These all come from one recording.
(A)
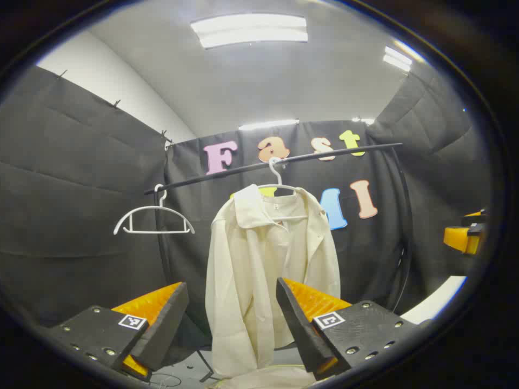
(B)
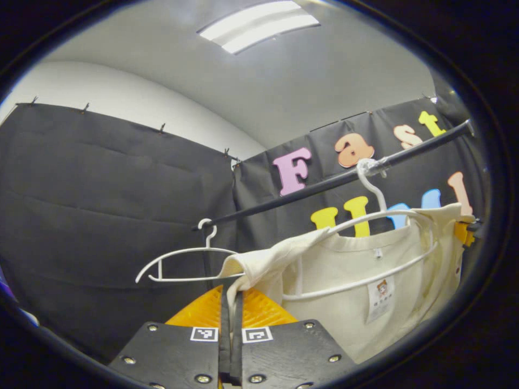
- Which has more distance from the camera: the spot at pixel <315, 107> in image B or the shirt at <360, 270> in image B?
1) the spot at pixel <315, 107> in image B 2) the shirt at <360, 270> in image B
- 1
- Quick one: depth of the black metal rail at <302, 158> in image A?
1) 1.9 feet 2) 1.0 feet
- 1
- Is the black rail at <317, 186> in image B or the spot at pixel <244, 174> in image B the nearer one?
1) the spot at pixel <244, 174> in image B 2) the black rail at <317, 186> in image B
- 2
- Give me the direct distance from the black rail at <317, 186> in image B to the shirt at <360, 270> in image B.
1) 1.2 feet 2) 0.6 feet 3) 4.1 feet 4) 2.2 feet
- 2
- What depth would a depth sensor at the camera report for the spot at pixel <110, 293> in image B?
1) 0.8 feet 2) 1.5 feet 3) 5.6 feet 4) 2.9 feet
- 2
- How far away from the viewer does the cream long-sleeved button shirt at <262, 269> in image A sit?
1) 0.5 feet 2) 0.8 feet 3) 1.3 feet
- 3
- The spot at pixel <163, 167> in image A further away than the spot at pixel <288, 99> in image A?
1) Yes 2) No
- 2
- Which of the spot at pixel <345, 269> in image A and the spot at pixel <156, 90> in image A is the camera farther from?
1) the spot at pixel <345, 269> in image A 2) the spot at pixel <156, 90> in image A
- 2
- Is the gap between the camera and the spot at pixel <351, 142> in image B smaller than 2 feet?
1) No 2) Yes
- 1
